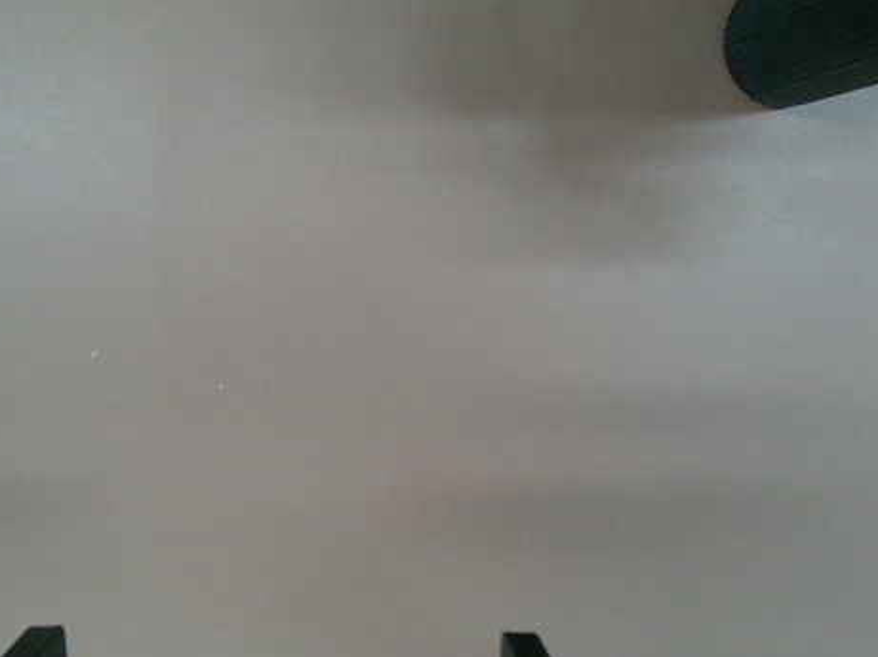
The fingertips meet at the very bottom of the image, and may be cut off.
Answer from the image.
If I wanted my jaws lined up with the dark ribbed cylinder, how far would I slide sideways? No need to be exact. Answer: 11in right
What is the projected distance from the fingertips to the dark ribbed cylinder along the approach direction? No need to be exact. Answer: 10in
